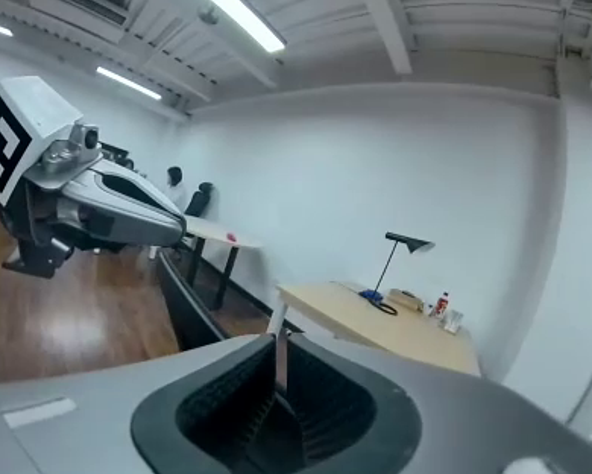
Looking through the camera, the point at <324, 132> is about 2282 mm away.
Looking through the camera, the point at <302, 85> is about 2402 mm away.
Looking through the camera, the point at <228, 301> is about 2434 mm away.
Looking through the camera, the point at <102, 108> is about 3340 mm away.
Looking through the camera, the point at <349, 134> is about 2106 mm away.
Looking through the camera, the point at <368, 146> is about 1995 mm away.
